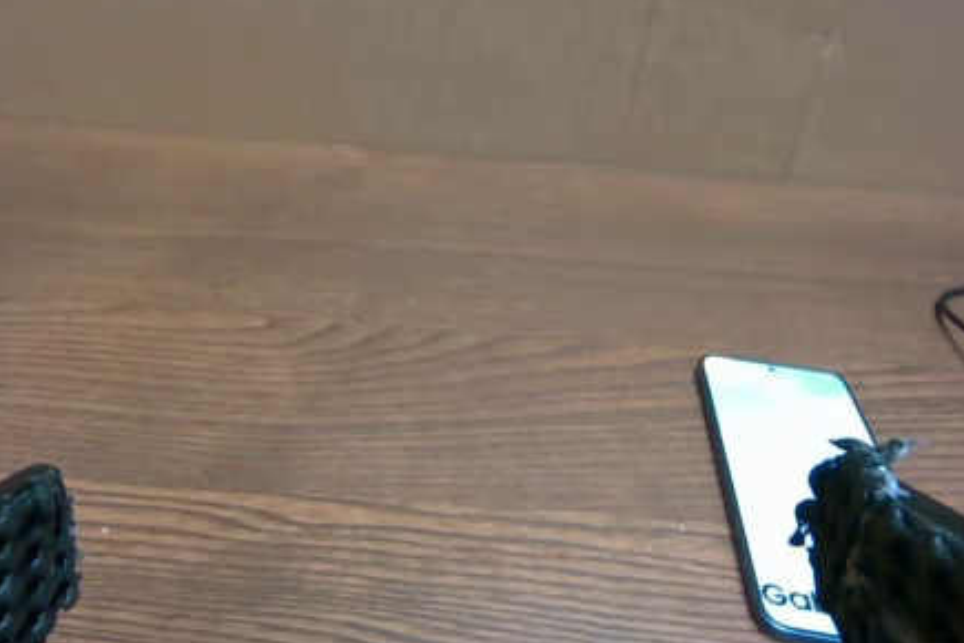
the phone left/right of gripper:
right
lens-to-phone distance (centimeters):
35.7
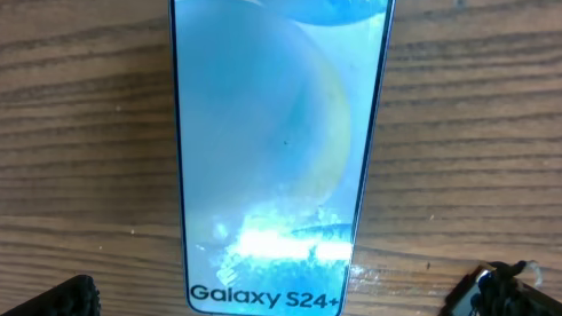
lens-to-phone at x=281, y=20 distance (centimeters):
12.5
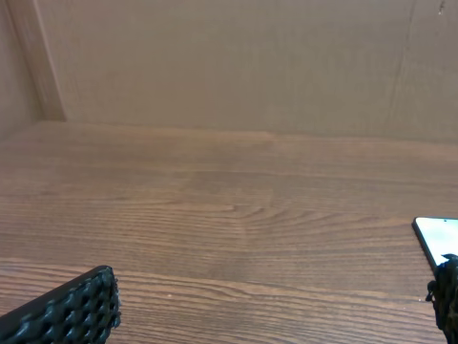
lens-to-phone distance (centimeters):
35.2
